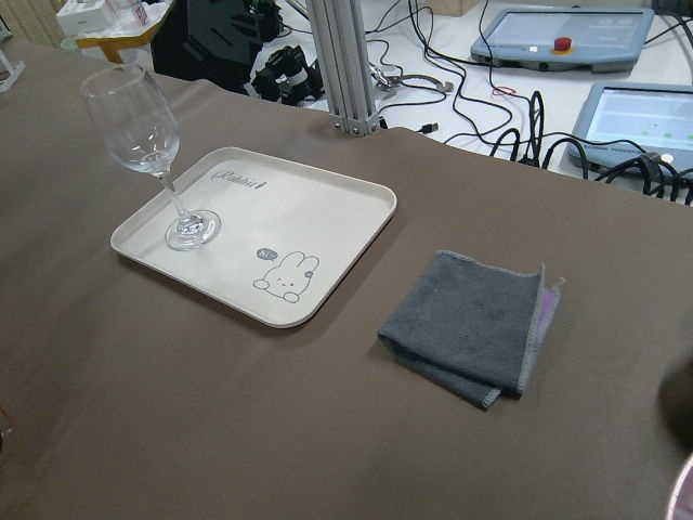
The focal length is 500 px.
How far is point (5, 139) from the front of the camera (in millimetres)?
902

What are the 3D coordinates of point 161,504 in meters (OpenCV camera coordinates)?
(-0.145, 0.191, 0.388)

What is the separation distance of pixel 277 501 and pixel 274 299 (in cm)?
19.7

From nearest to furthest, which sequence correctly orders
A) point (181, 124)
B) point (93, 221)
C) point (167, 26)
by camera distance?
1. point (93, 221)
2. point (181, 124)
3. point (167, 26)

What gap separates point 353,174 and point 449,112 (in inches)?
13.75

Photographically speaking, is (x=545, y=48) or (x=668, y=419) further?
(x=545, y=48)

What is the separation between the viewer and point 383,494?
0.365m

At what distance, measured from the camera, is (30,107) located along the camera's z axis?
0.981 meters

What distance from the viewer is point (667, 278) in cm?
44.9

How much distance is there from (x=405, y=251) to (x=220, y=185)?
11.32 inches

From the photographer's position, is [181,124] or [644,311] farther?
[181,124]

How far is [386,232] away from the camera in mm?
556

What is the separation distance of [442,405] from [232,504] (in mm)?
179

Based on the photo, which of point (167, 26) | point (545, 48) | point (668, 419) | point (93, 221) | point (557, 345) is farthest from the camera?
point (167, 26)

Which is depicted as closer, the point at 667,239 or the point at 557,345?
the point at 557,345

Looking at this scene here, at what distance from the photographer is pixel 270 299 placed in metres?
0.513

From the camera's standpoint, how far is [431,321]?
450 mm

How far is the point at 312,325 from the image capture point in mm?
485

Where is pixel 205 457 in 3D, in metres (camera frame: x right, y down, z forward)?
(-0.116, 0.163, 0.409)

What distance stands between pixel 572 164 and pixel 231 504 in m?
0.616

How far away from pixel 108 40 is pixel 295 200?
87.0 centimetres

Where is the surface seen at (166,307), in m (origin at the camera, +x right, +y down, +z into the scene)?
(-0.194, 0.052, 0.535)

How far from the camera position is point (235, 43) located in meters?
1.011
